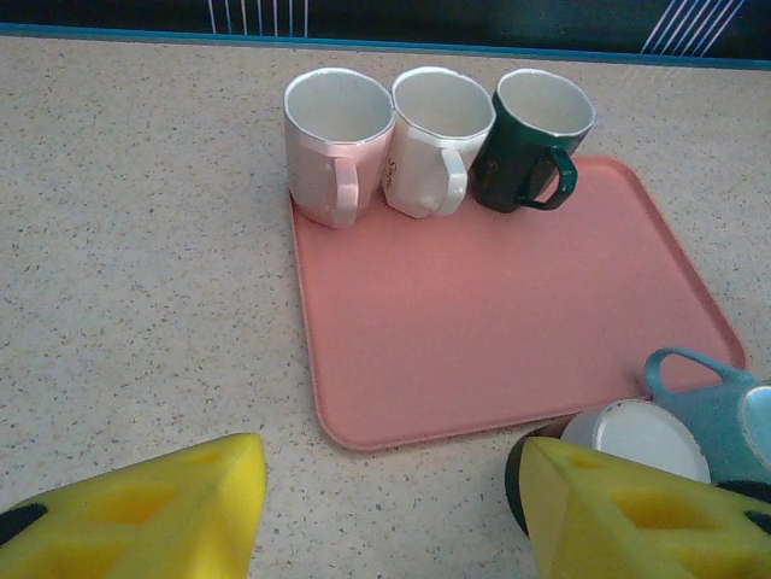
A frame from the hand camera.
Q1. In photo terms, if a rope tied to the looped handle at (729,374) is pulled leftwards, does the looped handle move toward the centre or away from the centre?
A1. Toward the centre.

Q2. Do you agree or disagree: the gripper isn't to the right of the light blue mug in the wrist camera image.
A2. Agree.

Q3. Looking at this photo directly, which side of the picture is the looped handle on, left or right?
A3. Right.

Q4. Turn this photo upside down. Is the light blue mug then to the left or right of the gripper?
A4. Left.

